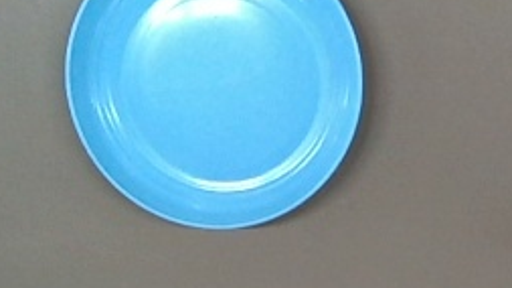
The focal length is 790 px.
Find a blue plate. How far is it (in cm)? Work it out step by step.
Location: (211, 59)
Edge pixels: (67, 78), (361, 78)
Apparent size = 361 - 67 = 294 px
True size ~ 19.5 cm
Depth = focal length * true size / apparent size = 790 * 19.5 / 294 = 52.4 cm
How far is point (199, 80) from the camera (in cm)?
53.2
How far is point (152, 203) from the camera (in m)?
0.54
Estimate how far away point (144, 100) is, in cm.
53.5
